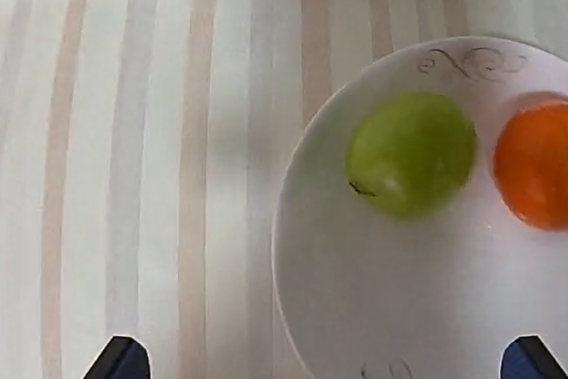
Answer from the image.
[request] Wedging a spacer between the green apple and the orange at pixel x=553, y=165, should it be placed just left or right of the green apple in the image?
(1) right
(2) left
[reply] 1
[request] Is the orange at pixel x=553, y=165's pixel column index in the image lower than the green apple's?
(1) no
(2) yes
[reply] 1
